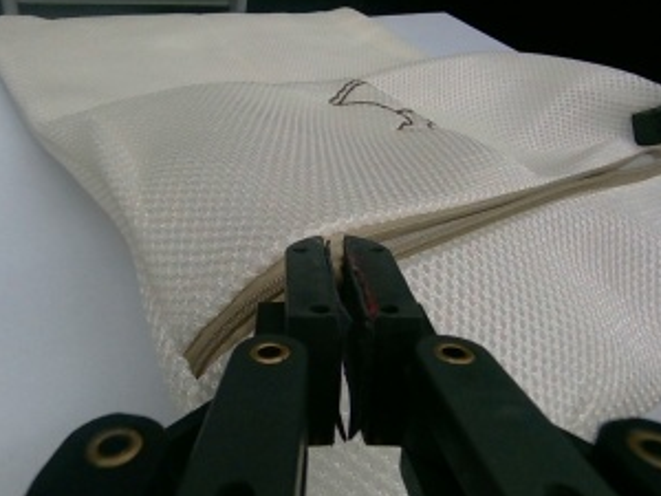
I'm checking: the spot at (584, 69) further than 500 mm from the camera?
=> No.
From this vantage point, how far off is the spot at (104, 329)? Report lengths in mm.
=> Roughly 195 mm.
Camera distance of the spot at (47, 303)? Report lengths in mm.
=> Estimated at 197 mm.
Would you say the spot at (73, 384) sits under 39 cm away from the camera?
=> Yes.
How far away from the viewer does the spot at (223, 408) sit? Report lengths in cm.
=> It's about 6.0 cm away.
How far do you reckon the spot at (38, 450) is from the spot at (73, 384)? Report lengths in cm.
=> The distance is about 2.6 cm.
